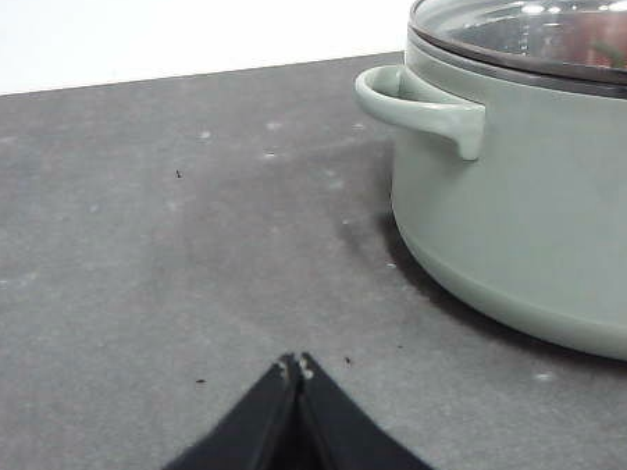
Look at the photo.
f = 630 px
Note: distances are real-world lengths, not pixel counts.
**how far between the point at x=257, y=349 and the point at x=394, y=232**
~0.139 meters

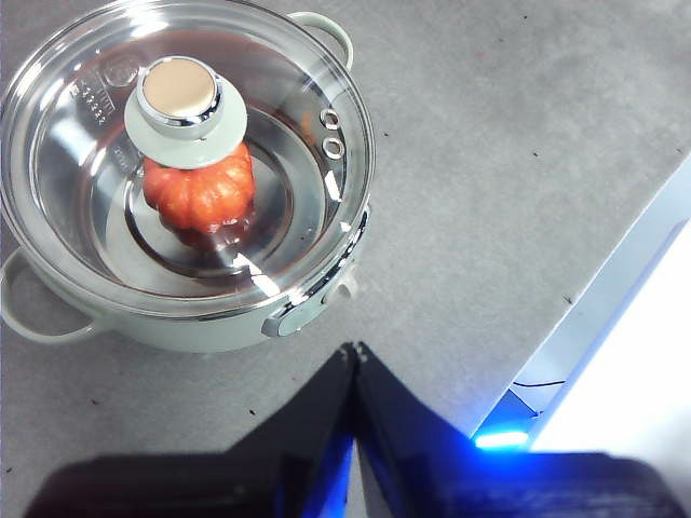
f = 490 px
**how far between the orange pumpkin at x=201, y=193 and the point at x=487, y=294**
~0.287 meters

